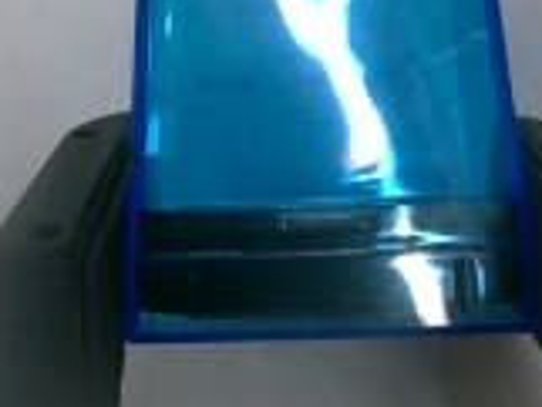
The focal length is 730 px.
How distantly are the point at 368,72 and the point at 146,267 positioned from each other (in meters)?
0.033

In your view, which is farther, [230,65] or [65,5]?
[65,5]

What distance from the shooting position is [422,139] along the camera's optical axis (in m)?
0.083

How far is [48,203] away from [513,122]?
53 mm

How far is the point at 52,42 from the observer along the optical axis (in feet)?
0.467

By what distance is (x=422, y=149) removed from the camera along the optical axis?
8.2cm

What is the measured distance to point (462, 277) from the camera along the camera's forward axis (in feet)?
0.267

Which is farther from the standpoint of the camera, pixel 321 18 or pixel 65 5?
pixel 65 5

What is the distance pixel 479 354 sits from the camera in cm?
12.6

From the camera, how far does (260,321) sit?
0.080 m

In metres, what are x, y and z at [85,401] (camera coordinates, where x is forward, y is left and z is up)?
(0.075, 0.019, -0.020)

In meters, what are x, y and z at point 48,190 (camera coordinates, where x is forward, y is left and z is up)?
(0.080, 0.024, 0.002)

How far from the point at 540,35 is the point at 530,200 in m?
0.061

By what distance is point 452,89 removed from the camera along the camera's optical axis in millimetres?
84

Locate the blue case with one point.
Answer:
(324,116)

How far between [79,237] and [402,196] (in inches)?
1.36

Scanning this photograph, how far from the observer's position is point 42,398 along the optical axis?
0.074 metres
